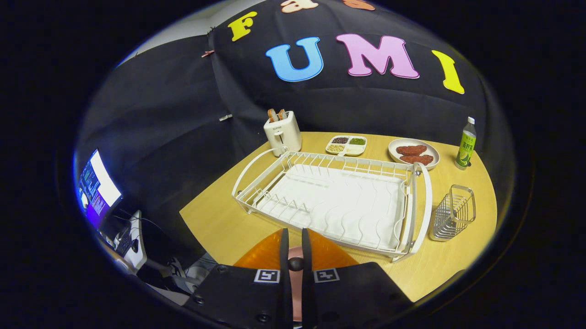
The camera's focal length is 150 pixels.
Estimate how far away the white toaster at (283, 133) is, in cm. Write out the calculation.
True size ≈ 12.8 cm
Edge pixels: (267, 139), (299, 129)
Size in the image = √((299 − 267)² + (139 − 129)²) = 34 px
Depth = focal length × true size ÷ size in the image = 150 × 12.8 ÷ 34 = 56.5 cm
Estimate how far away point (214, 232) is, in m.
0.34
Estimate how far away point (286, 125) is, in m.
0.52
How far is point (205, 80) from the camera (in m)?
0.67
